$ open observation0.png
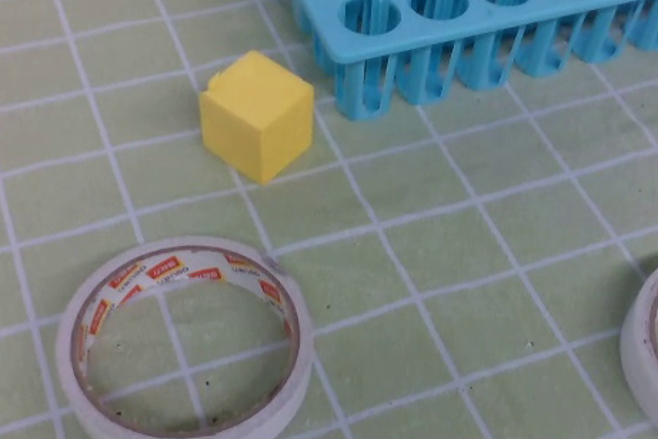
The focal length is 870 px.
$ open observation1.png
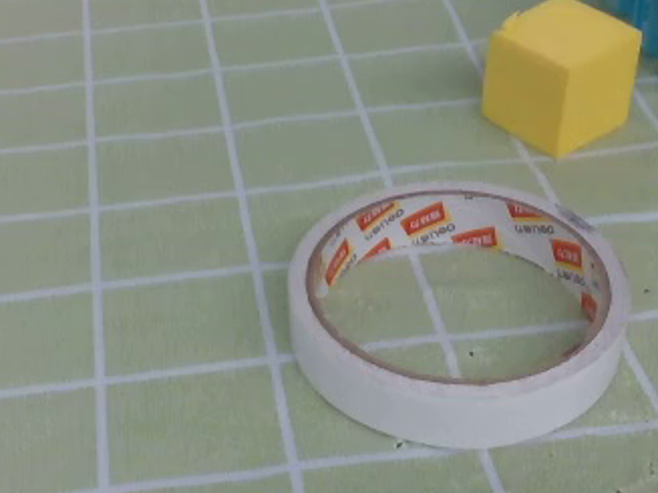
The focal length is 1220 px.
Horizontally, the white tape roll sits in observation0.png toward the left.
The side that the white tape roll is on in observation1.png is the right.
